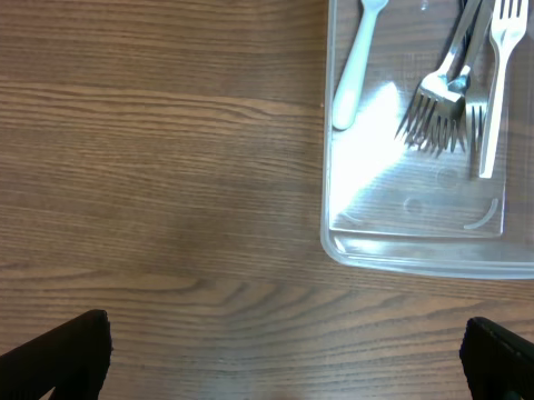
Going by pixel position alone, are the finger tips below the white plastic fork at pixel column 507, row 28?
Yes.
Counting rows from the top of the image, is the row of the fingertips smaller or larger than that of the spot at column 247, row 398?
Smaller.
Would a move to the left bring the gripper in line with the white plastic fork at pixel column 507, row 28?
no
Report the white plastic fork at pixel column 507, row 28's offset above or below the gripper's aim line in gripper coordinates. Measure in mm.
71 millimeters up.
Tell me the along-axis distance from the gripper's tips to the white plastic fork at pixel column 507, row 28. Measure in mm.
Approximately 274 millimeters.
